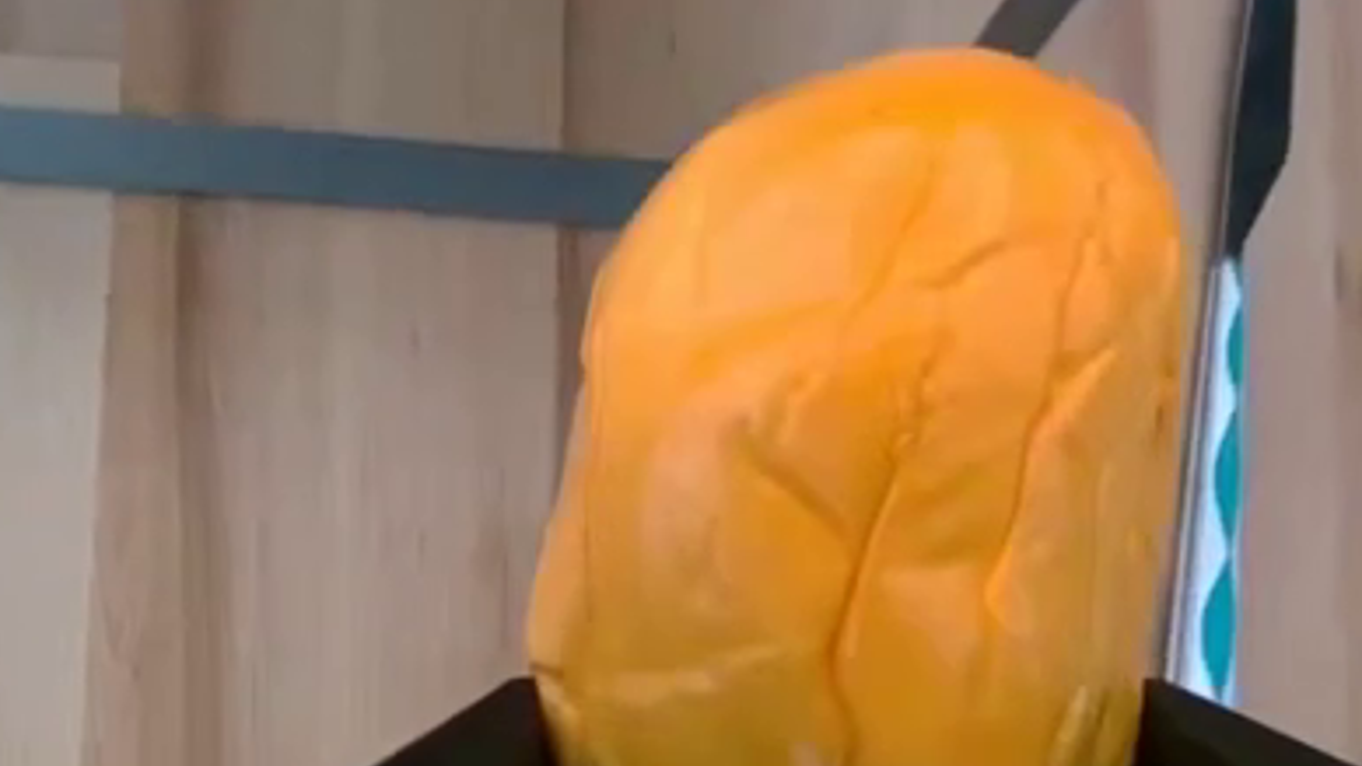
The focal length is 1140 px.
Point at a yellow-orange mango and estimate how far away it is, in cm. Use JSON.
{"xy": [845, 568], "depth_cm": 8.3}
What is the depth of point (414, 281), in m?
0.242
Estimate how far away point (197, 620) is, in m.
0.232
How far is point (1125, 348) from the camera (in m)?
0.085
